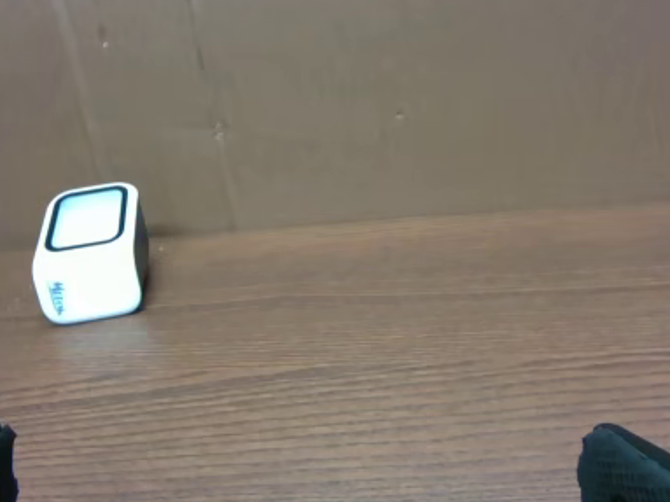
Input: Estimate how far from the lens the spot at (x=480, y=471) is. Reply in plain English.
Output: Looks like 31.6 centimeters.
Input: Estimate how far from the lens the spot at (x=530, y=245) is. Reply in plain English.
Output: Looks like 54.5 centimeters.
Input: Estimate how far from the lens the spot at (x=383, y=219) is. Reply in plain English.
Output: Looks like 63.5 centimeters.
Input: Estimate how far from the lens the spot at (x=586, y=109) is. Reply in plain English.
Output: Looks like 56.5 centimeters.
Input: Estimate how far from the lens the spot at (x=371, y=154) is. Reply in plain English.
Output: Looks like 60.2 centimeters.
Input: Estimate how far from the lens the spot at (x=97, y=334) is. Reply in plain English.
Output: Looks like 48.1 centimeters.
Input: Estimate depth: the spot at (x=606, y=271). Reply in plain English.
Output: Depth: 48.9 centimeters.
